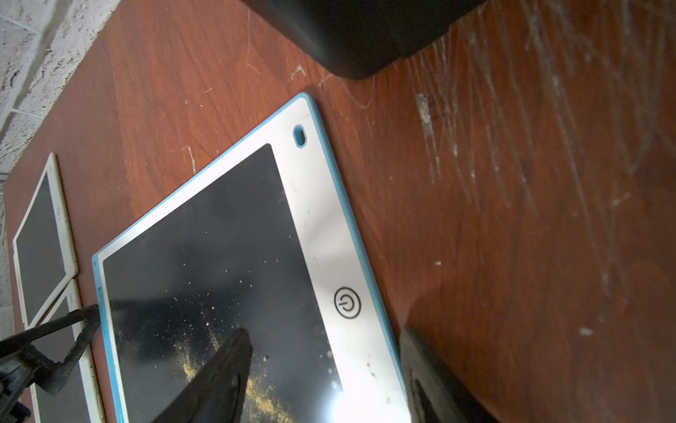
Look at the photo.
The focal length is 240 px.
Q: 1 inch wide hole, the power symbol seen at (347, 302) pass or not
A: yes
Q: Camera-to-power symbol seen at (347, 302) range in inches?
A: 4.2
